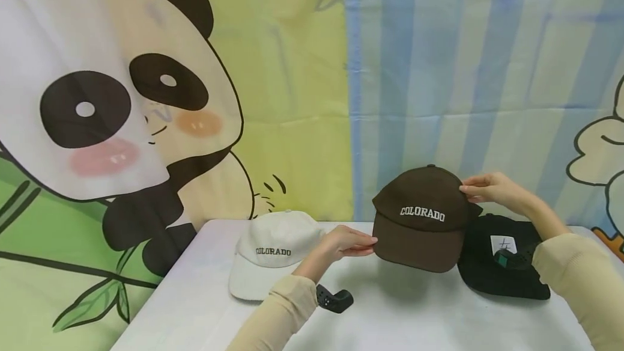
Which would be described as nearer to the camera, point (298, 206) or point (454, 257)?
point (454, 257)

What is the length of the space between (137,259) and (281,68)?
1.743 ft

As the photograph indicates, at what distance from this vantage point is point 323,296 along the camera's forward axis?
1.291 feet

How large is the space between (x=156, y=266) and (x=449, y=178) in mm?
659

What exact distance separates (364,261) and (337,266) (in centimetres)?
6.3

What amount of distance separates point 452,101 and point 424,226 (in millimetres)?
278

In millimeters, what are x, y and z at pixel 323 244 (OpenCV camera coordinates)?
(18, 119, 435)

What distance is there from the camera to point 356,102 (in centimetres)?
56.3

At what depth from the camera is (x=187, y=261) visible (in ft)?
2.278

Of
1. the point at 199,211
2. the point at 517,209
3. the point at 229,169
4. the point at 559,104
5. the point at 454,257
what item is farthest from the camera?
the point at 199,211

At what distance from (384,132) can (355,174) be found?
134 mm

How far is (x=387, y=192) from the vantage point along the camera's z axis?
558mm

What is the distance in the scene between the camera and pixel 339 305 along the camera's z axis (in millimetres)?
390

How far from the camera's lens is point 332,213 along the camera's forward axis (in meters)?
0.736

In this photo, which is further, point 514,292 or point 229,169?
point 229,169

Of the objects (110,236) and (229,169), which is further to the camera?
(229,169)

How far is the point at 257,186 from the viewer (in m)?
0.730

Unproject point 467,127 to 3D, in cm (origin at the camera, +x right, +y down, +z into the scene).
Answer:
(32.5, -11.3, 55.9)

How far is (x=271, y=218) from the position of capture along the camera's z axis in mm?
635

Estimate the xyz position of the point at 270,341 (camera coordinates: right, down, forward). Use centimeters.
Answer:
(-4.7, 21.2, 33.0)

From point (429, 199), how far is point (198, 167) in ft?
1.791

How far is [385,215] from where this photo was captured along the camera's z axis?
529 millimetres

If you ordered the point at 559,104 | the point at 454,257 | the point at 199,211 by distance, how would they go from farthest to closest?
the point at 199,211, the point at 559,104, the point at 454,257
